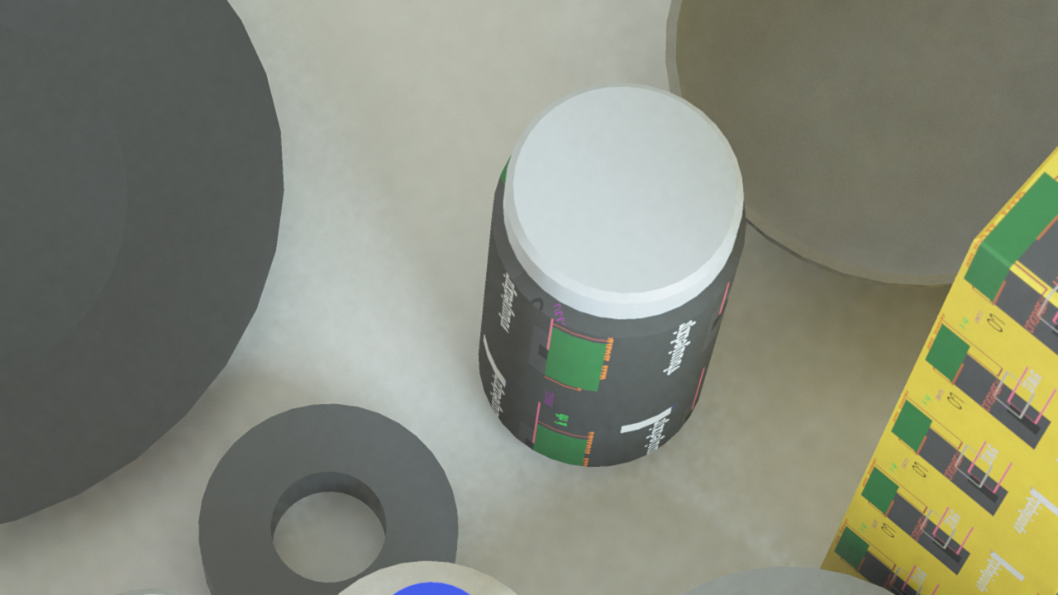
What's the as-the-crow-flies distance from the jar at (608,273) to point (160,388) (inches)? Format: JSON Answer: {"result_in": 6.5}
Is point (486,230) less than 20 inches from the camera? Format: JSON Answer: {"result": false}
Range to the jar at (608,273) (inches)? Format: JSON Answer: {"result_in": 32.5}
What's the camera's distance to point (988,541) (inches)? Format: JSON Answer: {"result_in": 32.5}
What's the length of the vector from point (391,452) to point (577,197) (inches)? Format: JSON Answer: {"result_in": 5.0}
